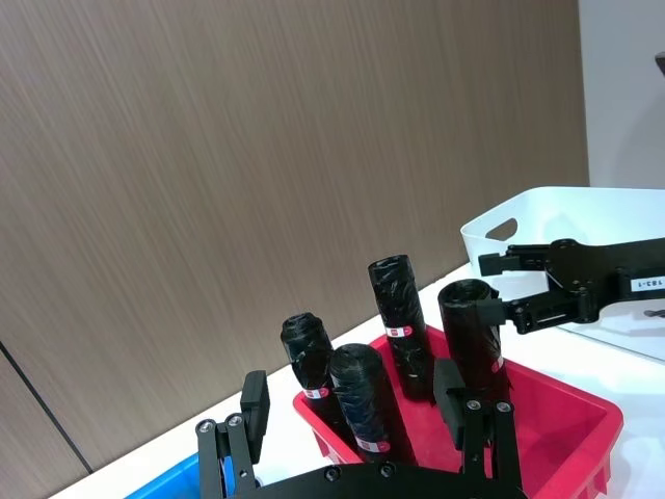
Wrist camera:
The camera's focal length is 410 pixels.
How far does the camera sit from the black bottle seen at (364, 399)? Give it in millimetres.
293

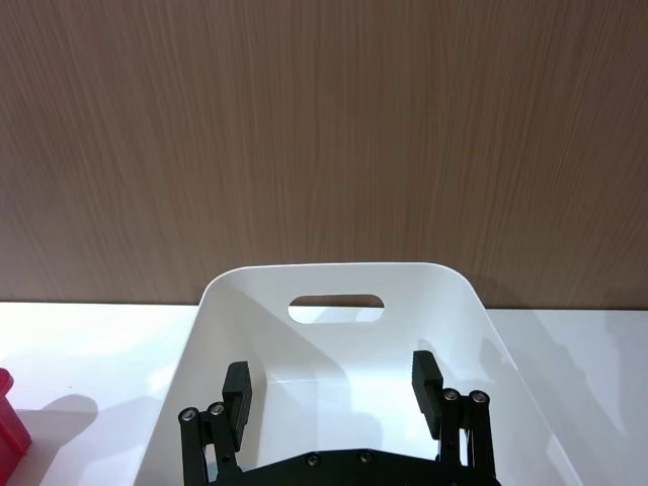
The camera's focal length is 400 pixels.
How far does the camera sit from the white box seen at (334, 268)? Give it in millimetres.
309

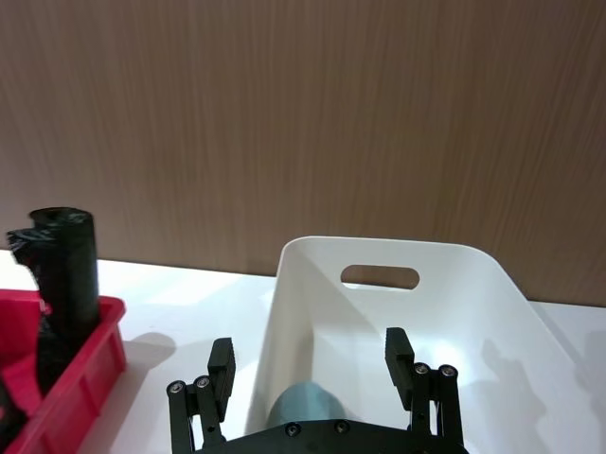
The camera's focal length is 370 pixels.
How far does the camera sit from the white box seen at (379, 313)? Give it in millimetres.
390

